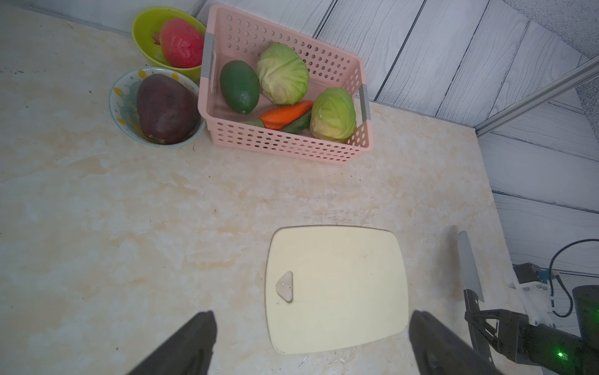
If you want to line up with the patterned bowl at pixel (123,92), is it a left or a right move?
left
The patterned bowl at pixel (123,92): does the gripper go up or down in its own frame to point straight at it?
up
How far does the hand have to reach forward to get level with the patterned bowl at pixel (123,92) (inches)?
10.2
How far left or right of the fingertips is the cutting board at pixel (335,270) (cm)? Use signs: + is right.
6.0
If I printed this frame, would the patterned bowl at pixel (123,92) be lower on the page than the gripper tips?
no
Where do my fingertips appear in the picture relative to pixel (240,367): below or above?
above
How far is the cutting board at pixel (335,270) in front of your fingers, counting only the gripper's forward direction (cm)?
22.3
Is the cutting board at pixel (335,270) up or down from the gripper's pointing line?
down
